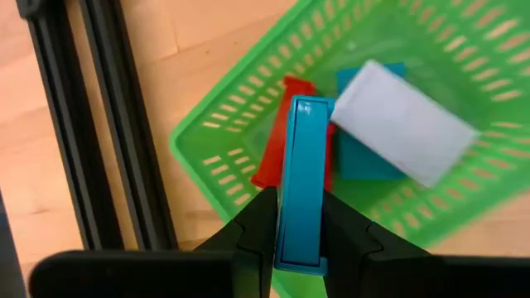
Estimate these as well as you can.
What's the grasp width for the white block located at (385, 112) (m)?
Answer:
0.035 m
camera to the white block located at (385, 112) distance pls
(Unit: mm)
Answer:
131 mm
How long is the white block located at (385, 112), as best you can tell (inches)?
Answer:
2.4 in
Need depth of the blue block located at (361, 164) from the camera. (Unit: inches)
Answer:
6.0 in
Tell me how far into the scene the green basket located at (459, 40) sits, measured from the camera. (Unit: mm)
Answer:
131 mm
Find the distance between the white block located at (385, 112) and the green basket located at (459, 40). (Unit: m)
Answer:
0.051 m
